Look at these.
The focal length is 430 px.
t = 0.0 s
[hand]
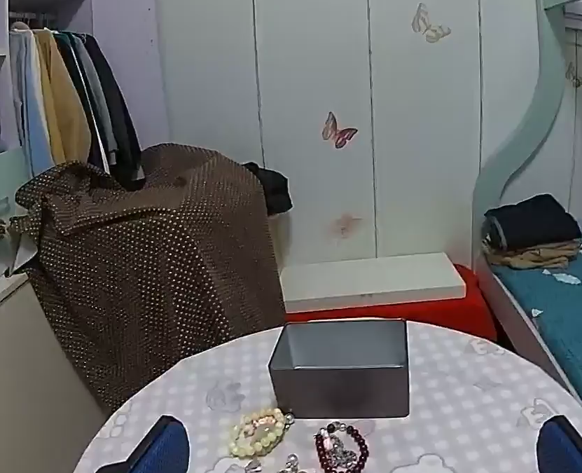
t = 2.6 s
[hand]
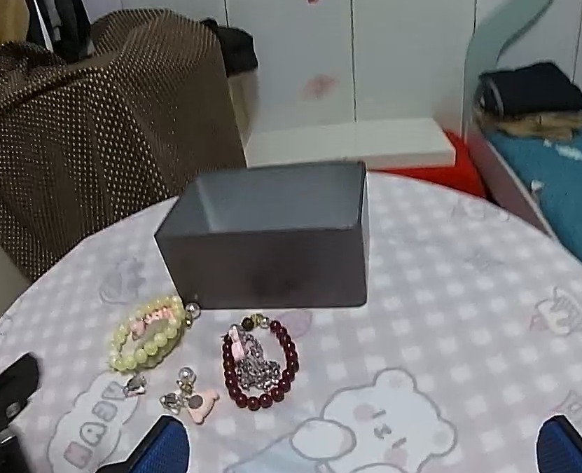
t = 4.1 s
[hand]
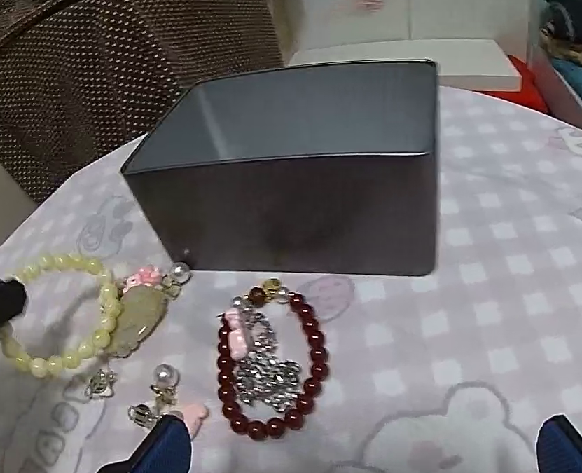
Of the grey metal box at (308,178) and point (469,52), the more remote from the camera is point (469,52).
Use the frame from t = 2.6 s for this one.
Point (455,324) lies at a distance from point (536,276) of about 0.09 m.
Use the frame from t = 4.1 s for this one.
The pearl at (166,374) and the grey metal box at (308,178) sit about 0.11 m from each other.
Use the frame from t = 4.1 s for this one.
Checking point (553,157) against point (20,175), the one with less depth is point (553,157).
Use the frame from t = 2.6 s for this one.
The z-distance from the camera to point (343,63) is 1.34 m.
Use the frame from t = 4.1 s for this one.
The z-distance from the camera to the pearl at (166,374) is 0.19 m.
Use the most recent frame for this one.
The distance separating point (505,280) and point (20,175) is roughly 0.96 m.
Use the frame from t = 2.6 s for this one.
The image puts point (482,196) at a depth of 1.18 m.
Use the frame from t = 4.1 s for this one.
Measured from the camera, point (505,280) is 0.18 m away.
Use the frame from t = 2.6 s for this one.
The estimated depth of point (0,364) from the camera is 0.31 m.
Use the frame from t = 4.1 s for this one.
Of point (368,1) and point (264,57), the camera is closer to point (264,57).
